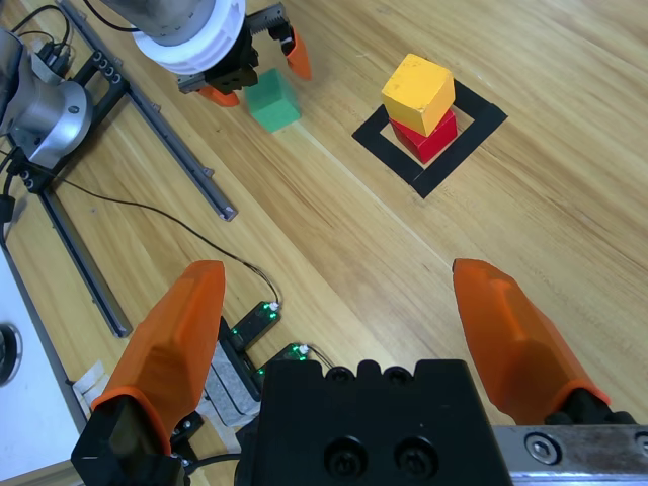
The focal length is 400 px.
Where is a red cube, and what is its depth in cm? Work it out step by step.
Pixel: (421, 146)
Opposite edges: (401, 142), (457, 134)
Size in the image = sqrt((457 - 401)^2 + (142 - 134)^2) = 57 px
Actual size: about 5.1 cm
Distance from the camera = focal length * actual size / size in the image = 400 * 5.1 / 57 = 35.8 cm
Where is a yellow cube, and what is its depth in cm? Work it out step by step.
Pixel: (419, 91)
Opposite edges: (403, 123), (434, 64)
Size in the image = sqrt((434 - 403)^2 + (123 - 64)^2) = 67 px
Actual size: about 4.9 cm
Distance from the camera = focal length * actual size / size in the image = 400 * 4.9 / 67 = 29.3 cm
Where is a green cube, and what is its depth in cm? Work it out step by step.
Pixel: (270, 98)
Opposite edges: (259, 76), (284, 126)
Size in the image = sqrt((284 - 259)^2 + (126 - 76)^2) = 56 px
Actual size: about 5.5 cm
Distance from the camera = focal length * actual size / size in the image = 400 * 5.5 / 56 = 39.3 cm
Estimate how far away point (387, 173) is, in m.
0.381
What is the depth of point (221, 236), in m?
0.438
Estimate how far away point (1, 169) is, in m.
0.574
